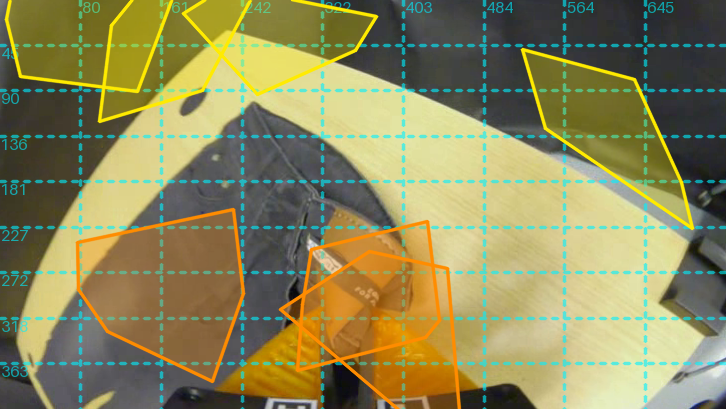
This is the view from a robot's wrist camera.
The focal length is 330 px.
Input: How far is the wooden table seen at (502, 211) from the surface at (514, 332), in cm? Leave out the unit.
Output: 8.9
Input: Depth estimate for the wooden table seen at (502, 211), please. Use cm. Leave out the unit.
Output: 19.9
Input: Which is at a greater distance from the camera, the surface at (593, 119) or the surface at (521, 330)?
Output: surface at (593, 119)
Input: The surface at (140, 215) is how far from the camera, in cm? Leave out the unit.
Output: 32.3
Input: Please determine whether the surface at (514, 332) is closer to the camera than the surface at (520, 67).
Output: Yep
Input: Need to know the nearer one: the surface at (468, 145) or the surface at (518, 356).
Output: surface at (518, 356)
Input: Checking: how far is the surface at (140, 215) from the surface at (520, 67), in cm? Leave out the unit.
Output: 83.4
